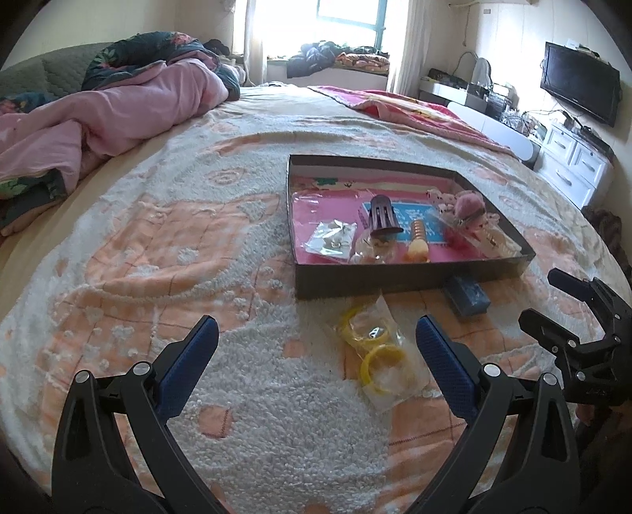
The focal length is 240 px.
The depth of the tray near (415, 281) is 19.9 centimetres.
Weighing the spot at pixel (481, 84) against the spot at pixel (306, 46) for camera distance, the nearer is the spot at pixel (481, 84).
The camera's distance to the spot at pixel (337, 266) comes out to 17.6 centimetres.
